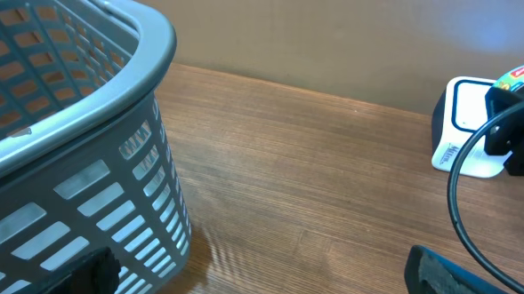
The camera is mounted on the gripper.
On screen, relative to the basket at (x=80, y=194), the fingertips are lower.
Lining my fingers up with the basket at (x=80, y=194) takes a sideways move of 10.0 cm left.
